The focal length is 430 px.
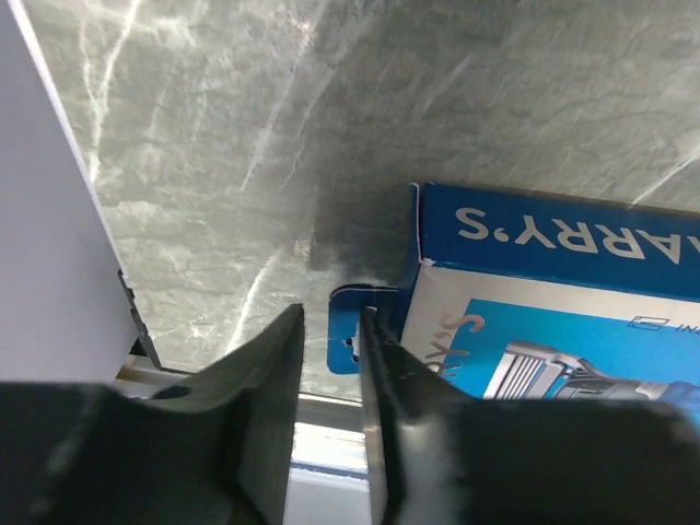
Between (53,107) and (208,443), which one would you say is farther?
(53,107)

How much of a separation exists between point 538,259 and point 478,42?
0.182ft

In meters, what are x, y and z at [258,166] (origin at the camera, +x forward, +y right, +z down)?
(0.136, -0.028, -0.031)

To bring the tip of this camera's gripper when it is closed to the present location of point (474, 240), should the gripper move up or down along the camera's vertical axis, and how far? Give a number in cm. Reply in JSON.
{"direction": "up", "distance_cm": 2.4}

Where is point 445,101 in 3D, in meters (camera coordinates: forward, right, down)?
(0.114, 0.026, -0.044)

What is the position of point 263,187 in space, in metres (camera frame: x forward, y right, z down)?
(0.141, -0.028, -0.026)

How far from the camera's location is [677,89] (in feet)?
0.341

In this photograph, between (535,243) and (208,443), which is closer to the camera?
(208,443)

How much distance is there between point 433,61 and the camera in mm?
107

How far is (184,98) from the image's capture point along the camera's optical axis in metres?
0.123

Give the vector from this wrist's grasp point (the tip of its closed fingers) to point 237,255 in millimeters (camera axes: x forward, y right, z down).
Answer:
(16, -37, -21)

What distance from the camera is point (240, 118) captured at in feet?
0.409

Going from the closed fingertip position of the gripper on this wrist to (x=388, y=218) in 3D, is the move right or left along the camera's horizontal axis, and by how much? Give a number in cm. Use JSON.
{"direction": "right", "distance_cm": 1.9}

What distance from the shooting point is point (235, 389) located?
77 millimetres

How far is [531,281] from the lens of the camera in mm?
106

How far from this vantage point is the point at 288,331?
116mm

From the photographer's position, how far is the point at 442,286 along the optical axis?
11.2cm

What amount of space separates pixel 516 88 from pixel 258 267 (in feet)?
0.357

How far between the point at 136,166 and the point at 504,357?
13.3 centimetres

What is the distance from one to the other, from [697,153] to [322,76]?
10.3 cm

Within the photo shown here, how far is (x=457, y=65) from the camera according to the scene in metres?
0.107

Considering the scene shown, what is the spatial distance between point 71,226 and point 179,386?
5.34 inches

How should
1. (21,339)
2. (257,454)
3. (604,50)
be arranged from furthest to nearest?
(21,339) > (604,50) > (257,454)

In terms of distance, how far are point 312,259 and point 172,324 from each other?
0.088 meters

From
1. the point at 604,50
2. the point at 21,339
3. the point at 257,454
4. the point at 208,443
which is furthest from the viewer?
the point at 21,339

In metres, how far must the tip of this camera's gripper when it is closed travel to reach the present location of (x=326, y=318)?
0.038

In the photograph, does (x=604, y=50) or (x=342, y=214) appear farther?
(x=342, y=214)
